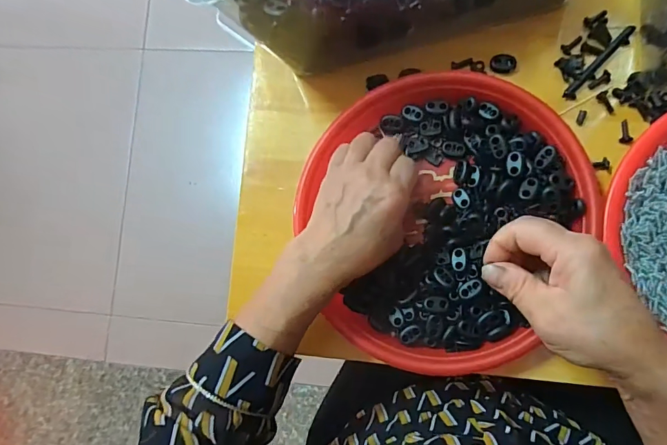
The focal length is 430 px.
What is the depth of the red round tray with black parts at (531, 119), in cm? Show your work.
Edges: (291, 221), (603, 221)
Actual span ~ 25.5 cm
Span in pixels = 603 - 291 = 312 px
Depth = focal length * actual span / span in pixels = 430 * 25.5 / 312 = 35.1 cm
